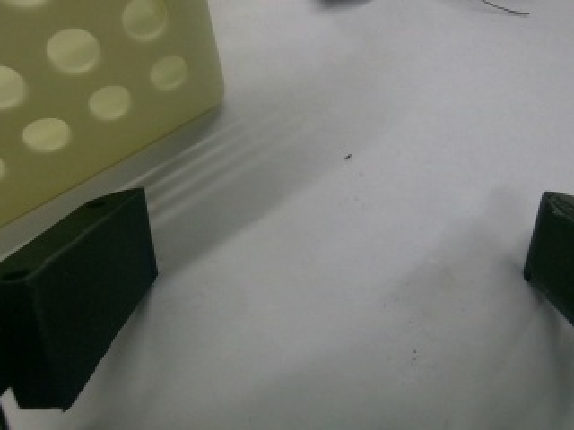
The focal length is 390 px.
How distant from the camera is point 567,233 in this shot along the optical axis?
6.7 centimetres

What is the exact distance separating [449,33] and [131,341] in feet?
0.441

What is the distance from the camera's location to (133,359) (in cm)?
9.1

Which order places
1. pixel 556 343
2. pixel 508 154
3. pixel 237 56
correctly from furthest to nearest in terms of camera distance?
pixel 237 56 → pixel 508 154 → pixel 556 343

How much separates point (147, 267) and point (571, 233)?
0.289 ft

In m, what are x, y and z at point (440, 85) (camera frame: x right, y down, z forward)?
(0.048, -0.041, 0.119)

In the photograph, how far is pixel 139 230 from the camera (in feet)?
0.272

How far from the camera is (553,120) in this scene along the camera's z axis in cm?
11.2

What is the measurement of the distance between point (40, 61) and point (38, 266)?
0.145ft

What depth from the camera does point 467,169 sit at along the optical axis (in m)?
0.106

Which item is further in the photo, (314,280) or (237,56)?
(237,56)

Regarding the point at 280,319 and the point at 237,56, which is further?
the point at 237,56

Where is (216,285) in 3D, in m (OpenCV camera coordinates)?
(-0.017, 0.017, 0.097)

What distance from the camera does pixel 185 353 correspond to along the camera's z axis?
0.091m

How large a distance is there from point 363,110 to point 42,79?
0.080m

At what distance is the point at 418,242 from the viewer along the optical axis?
98 millimetres

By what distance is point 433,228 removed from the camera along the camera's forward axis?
0.099m

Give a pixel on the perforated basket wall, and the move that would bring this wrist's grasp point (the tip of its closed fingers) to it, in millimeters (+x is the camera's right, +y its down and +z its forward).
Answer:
(51, 108), offset (-69, -25, -22)
